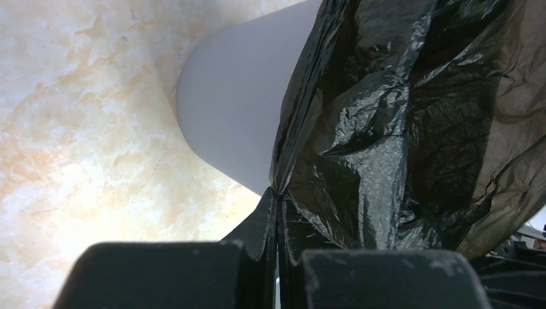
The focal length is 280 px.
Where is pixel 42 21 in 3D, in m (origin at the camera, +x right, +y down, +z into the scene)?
(-0.202, -0.114, 0.236)

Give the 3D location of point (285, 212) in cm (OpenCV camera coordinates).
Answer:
(0.3, 2.2, 10.5)

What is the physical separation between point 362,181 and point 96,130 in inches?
10.63

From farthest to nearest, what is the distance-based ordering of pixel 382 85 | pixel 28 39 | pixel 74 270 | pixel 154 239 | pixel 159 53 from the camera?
pixel 154 239 > pixel 159 53 > pixel 28 39 > pixel 382 85 > pixel 74 270

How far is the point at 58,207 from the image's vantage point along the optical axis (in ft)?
0.888

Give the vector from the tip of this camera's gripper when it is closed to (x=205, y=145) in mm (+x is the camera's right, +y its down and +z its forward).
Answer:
(-80, -30, 162)

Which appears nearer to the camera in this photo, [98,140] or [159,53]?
[98,140]

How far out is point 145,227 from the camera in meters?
0.334

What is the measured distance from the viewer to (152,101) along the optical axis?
1.022ft

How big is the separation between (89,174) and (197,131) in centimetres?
11.7

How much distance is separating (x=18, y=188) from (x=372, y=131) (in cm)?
30.4

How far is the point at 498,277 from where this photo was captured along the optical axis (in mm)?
231

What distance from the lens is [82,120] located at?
0.270 m

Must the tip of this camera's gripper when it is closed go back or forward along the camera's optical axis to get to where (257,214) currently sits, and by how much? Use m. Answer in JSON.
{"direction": "back", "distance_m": 0.046}

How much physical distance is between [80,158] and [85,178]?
2.1cm

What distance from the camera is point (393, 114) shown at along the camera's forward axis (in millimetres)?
133

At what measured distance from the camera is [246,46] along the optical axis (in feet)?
0.839

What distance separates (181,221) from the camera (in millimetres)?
368

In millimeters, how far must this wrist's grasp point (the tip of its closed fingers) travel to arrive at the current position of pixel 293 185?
12

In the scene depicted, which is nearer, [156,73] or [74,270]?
[74,270]

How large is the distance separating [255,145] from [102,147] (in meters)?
0.171

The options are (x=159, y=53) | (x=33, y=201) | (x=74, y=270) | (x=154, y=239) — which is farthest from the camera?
(x=154, y=239)

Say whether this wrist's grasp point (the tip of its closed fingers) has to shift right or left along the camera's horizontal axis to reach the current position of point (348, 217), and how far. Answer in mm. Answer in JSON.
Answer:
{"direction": "right", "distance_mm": 35}

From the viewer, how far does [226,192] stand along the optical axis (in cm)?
40.9

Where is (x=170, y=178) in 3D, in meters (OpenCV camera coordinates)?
(-0.133, 0.030, 0.345)
